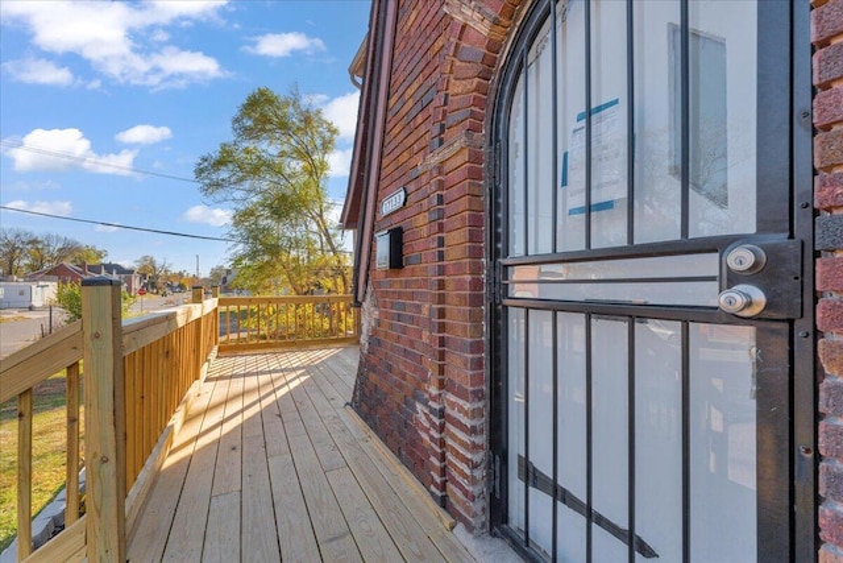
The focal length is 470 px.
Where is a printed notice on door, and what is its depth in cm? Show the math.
Pixel: (599, 157)
Endpoints: (584, 212), (610, 100)
Apparent span = √((610 - 584)² + (212 - 100)²) = 115 px
Actual span ≈ 32.8 cm
Distance = focal length · actual span / apparent span = 470 · 32.8 / 115 = 134.1 cm
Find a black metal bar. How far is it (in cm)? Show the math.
Pixel: (636, 311)
Endpoints: (502, 301), (779, 322)
Apparent span = √((779 - 502)² + (322 - 301)²) = 278 px
Actual span ≈ 72.5 cm
Distance = focal length · actual span / apparent span = 470 · 72.5 / 278 = 122.6 cm
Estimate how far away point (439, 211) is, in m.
1.623
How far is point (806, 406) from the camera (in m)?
1.106
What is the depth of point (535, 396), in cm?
146.9
